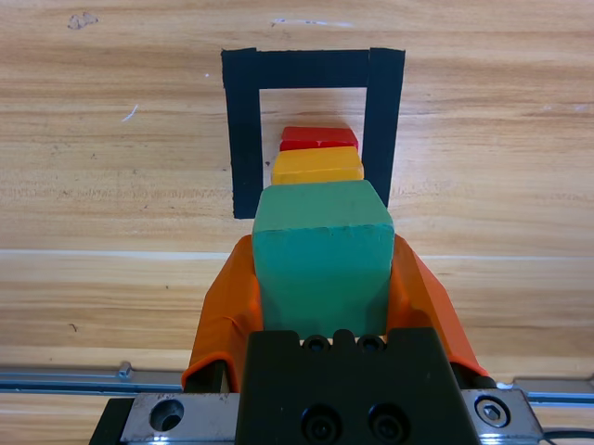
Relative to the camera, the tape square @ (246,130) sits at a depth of 22 cm.
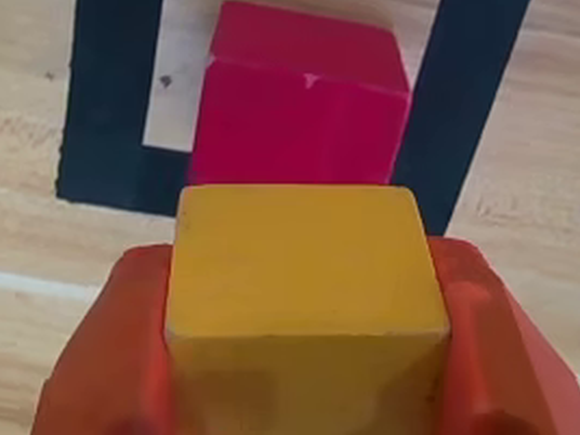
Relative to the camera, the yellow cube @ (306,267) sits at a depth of 13 cm.
